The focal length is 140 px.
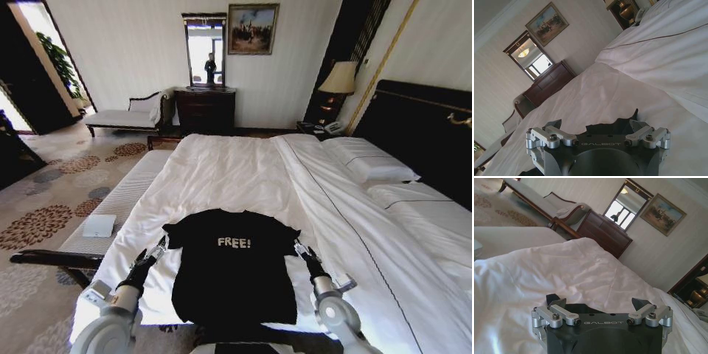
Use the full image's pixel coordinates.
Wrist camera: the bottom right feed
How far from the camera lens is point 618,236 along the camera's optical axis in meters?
3.139

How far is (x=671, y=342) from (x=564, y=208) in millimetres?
3075

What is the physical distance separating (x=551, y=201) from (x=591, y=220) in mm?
1210

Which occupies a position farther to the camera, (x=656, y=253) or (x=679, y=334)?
(x=656, y=253)

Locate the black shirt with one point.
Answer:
(579, 307)

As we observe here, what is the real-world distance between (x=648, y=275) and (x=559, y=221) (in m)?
2.732

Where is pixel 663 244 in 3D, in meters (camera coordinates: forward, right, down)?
(3.411, 1.714, -0.554)

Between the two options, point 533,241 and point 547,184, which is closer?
point 533,241

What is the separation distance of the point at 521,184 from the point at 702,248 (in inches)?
174.47

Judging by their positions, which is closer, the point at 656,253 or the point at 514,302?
the point at 514,302

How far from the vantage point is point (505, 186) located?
3.115 m

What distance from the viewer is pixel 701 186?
9.515 feet

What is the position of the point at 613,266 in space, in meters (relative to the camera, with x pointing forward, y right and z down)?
(1.335, 0.204, -0.009)

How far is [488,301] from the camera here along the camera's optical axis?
0.384 m

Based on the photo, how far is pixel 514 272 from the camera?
47.9 cm

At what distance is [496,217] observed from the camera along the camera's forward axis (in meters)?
2.126

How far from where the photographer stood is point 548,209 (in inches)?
118.72

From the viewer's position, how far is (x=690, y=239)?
10.740ft
